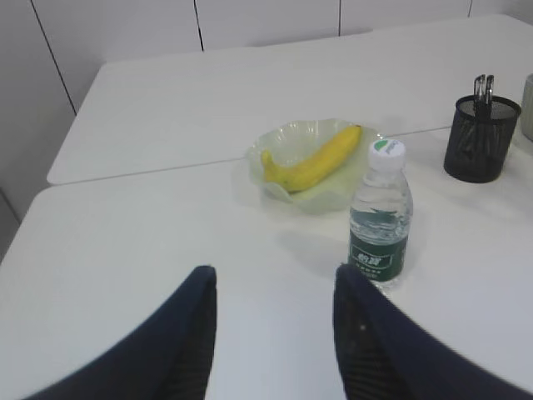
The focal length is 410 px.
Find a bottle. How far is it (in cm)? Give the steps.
Pixel: (381, 204)
Edge pixels: (350, 207), (410, 218)
Size in the image = √((410 − 350)² + (218 − 207)²) = 61 px
Real size ≈ 5.6 cm
Distance from the camera = focal length × real size / size in the image = 410 × 5.6 / 61 = 37.6 cm
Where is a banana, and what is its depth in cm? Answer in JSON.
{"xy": [301, 177], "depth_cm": 58.8}
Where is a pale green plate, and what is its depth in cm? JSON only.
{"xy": [291, 143], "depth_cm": 66.7}
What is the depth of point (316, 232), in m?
0.538
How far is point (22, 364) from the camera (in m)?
0.416
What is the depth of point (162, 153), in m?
0.734
